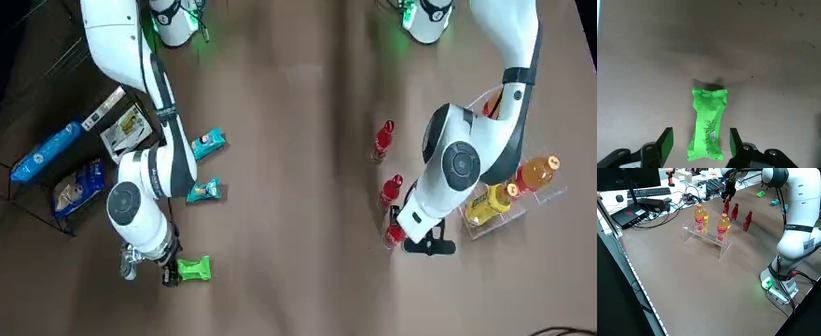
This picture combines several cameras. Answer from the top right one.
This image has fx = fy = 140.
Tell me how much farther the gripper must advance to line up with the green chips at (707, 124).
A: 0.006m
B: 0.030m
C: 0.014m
B
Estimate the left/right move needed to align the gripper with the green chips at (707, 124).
Right: 0.006m
